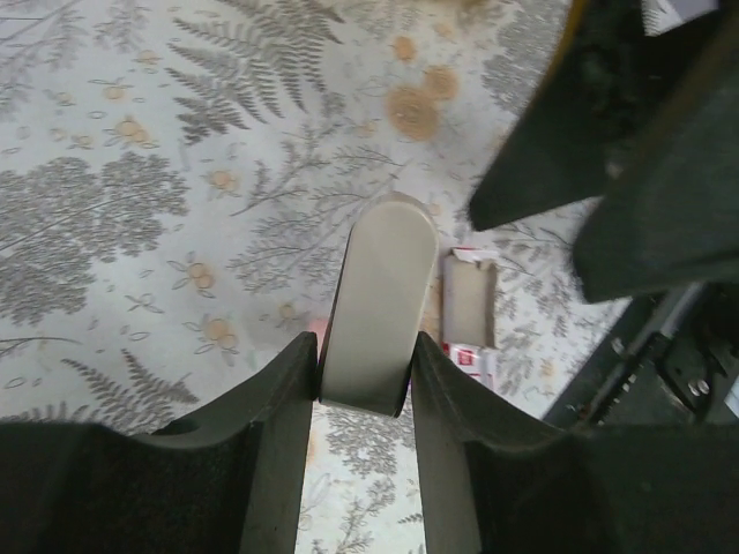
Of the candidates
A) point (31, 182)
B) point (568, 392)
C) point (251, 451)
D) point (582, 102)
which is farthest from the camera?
point (568, 392)

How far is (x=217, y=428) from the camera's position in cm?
7.1

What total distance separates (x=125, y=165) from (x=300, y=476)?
0.754 feet

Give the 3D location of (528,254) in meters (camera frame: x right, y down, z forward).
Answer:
(0.123, -0.022, 0.353)

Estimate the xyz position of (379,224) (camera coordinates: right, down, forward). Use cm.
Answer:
(0.2, -1.4, 10.8)

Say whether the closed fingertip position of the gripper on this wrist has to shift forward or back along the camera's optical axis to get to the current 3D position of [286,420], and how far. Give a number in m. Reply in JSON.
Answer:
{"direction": "back", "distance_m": 0.055}

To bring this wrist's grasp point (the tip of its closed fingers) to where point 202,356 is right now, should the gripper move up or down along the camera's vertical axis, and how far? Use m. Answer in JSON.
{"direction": "down", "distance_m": 0.023}

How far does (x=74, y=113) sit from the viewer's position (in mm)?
259

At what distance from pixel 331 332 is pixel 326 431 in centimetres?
17.9

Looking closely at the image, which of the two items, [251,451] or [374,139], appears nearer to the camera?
[251,451]

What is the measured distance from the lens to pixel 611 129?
6.33 inches

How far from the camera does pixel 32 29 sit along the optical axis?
261 mm

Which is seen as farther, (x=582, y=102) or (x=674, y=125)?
(x=582, y=102)

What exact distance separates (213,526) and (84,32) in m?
0.32

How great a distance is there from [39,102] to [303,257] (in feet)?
0.57

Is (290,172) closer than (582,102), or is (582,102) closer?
(582,102)

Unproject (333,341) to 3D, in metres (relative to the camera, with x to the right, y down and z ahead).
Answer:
(-0.010, 0.015, 0.114)

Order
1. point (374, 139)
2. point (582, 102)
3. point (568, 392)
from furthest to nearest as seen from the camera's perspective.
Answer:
point (568, 392) → point (374, 139) → point (582, 102)

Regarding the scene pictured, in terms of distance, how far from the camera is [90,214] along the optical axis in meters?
0.25

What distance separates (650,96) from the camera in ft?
0.52

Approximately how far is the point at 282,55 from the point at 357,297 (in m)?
0.27

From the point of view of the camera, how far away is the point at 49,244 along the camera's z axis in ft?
0.79

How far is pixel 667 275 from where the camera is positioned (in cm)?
7.8

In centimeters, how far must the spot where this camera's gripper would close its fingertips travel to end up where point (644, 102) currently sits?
13.1

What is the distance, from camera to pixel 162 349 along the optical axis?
0.25 m

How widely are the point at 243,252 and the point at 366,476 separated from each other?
0.518 ft

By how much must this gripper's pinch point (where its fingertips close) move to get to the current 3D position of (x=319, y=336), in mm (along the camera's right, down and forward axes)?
(-30, 15, 134)
